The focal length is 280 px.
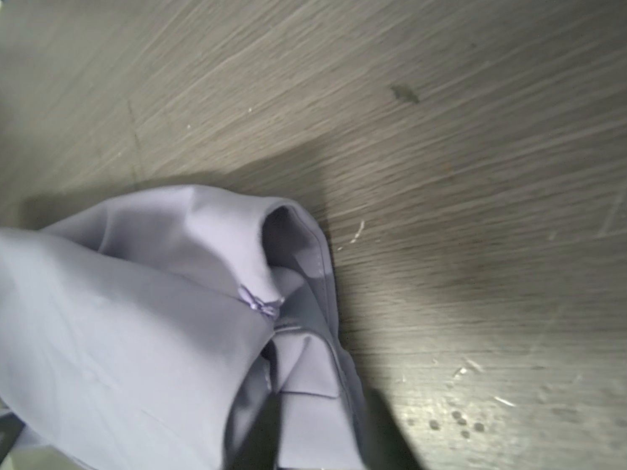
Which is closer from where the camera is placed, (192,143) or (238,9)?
(238,9)

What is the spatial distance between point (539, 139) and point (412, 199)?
0.048m

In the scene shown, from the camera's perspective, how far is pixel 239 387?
115 mm

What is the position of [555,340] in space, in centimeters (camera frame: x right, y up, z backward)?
(8.9, -3.6, -9.8)

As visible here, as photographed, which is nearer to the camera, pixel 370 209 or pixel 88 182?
pixel 370 209

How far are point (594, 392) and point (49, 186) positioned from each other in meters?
0.475

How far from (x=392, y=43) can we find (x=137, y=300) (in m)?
0.164

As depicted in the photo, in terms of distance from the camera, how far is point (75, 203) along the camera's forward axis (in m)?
0.304

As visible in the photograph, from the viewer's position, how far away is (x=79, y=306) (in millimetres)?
163

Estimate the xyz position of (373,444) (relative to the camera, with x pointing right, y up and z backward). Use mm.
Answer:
(15, -48, -68)

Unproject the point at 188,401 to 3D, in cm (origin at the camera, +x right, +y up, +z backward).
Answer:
(-5.5, -6.9, -12.9)

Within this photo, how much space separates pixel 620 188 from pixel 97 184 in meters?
0.352

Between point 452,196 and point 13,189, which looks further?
point 13,189

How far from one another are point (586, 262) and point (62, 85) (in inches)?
16.44

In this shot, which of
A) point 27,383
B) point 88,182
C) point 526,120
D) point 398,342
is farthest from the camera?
point 88,182

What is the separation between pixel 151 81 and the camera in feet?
0.704

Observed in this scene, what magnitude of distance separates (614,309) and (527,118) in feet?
0.221

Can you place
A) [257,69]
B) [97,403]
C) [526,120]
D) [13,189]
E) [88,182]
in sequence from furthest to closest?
[13,189], [88,182], [97,403], [257,69], [526,120]

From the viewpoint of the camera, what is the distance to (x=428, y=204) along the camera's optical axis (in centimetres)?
11.8

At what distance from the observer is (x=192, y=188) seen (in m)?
0.178

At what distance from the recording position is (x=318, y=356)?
0.399ft

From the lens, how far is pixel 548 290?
0.098 m

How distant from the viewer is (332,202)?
14.3 cm
